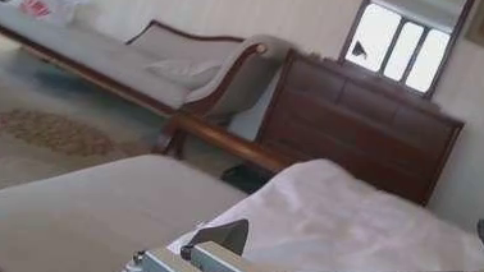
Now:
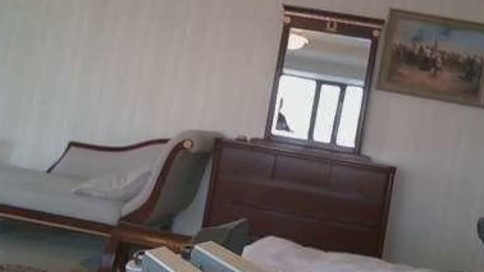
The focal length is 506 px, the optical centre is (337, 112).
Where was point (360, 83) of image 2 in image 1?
[447, 29]
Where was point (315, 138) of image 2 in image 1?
[387, 74]
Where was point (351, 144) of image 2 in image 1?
[422, 89]
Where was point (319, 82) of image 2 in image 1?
[404, 18]
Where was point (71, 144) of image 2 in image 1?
[152, 22]
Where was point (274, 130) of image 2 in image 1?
[349, 56]
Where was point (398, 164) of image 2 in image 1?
[467, 120]
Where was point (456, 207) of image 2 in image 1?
out of view
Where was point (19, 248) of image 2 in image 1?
[89, 108]
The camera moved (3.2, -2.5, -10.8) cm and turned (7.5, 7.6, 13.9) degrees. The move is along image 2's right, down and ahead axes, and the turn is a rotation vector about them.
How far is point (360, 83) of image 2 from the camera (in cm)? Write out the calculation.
Match in image 1: (447, 29)
Lens distortion: small
Without the rotation = (447, 29) rotated by (-7.5, -7.6, -13.9) degrees = (363, 81)
Disparity in x = 363 - 360 = 3 px, too small to triangulate
Depth by eye ~ 367.5 cm
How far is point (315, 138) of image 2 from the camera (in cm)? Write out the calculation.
Match in image 1: (387, 74)
Lens distortion: small
Without the rotation = (387, 74) rotated by (-7.5, -7.6, -13.9) degrees = (318, 137)
Disparity in x = 318 - 315 = 3 px, too small to triangulate
Depth by eye ~ 366.9 cm
